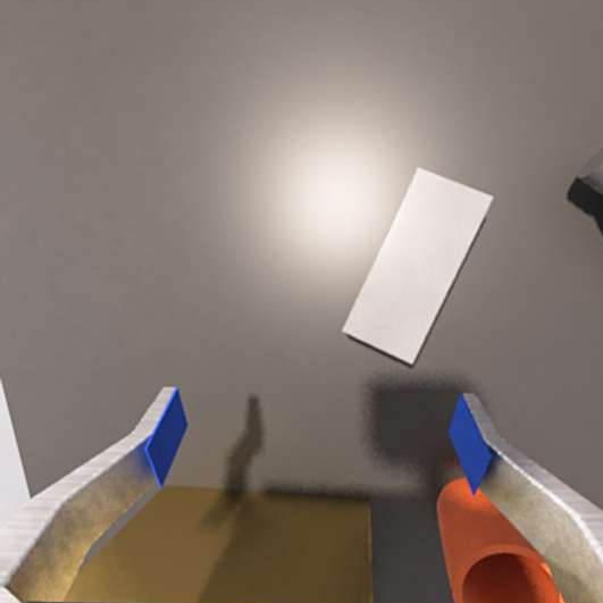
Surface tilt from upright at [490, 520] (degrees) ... 3
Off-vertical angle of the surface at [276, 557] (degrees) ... 0
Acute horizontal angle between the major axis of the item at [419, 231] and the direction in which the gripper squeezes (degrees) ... 67
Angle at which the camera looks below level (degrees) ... 78
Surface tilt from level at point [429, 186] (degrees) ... 0
